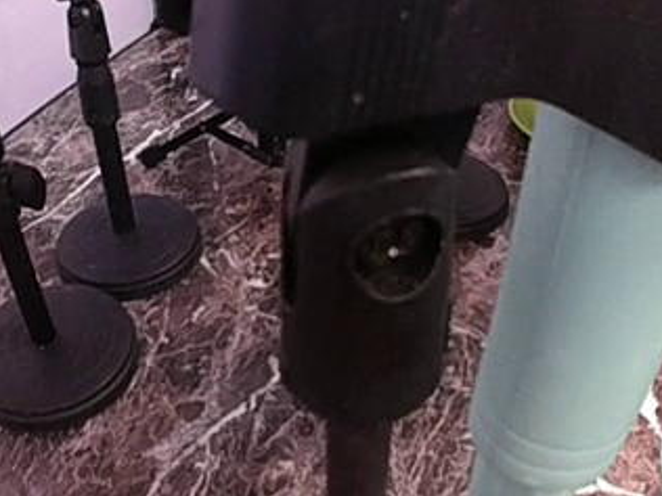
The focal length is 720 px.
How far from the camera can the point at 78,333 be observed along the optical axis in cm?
42.4

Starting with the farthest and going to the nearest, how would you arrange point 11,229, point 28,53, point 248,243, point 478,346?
1. point 28,53
2. point 248,243
3. point 478,346
4. point 11,229

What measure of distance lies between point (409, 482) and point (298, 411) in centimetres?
7.8

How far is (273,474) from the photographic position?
36.8 centimetres

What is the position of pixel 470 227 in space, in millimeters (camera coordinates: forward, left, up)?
(520, -102, 15)

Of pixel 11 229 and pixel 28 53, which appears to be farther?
pixel 28 53

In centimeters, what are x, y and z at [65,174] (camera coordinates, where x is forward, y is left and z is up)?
(59.9, 23.2, 6.3)

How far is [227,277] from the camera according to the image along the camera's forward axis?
0.49 metres

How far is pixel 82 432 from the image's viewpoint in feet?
1.27

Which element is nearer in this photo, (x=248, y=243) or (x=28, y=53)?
(x=248, y=243)

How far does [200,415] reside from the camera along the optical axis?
39.9 cm

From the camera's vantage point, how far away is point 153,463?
1.222 feet

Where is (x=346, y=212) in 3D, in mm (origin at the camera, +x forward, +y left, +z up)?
(74, -2, 4)

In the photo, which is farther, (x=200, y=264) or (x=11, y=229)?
(x=200, y=264)

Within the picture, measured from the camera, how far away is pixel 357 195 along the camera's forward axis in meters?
0.07

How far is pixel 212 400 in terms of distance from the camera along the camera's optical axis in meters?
0.41

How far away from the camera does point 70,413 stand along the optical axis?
1.257 feet

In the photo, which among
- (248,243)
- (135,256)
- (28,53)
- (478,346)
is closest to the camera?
(478,346)

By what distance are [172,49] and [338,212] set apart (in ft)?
2.59

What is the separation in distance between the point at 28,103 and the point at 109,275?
34.1 centimetres

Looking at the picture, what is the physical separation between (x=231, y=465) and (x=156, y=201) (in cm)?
23.8

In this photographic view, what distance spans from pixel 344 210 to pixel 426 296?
1.6cm

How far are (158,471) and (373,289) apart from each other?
32.6 centimetres
